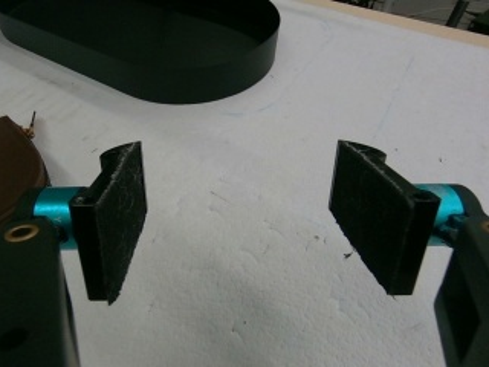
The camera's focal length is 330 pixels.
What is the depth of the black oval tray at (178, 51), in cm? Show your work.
Physical size: about 20.5 cm
Edges: (35, 51), (274, 51)
Size in pixels = 274 - 35 = 239 px
Depth = focal length * physical size / size in pixels = 330 * 20.5 / 239 = 28.3 cm
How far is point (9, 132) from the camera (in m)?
0.189
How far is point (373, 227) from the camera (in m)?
0.086
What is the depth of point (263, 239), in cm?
16.9
